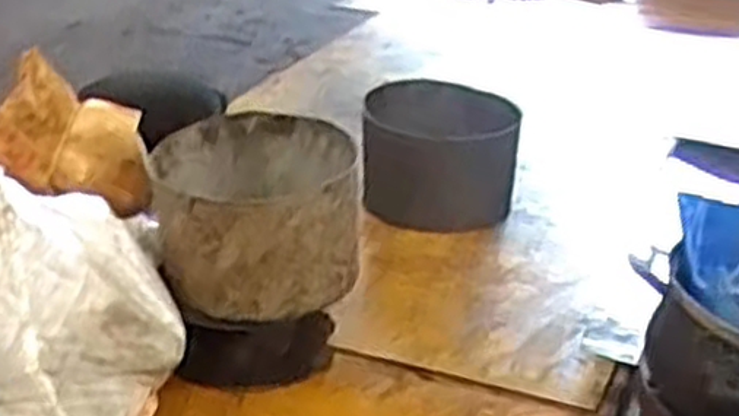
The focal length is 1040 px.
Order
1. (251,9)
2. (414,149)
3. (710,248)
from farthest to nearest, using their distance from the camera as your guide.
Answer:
(251,9) > (414,149) > (710,248)

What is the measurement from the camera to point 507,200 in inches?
73.92

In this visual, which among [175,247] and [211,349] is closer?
[175,247]

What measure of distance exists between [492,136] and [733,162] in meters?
0.535

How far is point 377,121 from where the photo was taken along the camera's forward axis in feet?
5.820

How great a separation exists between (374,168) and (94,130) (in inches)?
22.52

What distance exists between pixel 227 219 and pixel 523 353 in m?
0.478

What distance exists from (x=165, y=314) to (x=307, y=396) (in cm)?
21.6

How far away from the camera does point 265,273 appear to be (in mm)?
1311

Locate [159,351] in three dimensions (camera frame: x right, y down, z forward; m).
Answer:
(-0.261, 0.178, 1.282)

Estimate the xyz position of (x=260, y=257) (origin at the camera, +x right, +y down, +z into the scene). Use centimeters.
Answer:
(-13.7, 6.2, 131.0)

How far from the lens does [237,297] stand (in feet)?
4.340

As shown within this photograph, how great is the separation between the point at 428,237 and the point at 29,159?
0.707m

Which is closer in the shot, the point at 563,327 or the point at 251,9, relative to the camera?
the point at 563,327

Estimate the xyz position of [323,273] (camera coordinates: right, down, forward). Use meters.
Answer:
(-0.060, 0.085, 1.355)

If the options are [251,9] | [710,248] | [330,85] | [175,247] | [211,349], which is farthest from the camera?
[251,9]

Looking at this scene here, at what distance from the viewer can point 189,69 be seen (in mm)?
2552

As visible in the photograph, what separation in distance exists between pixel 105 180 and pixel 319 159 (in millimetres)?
314

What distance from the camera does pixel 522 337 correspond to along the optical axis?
59.55 inches

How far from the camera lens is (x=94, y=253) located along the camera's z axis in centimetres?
126.1

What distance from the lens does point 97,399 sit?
119.5cm

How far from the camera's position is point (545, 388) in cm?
141.0

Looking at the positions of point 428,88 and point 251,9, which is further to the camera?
point 251,9
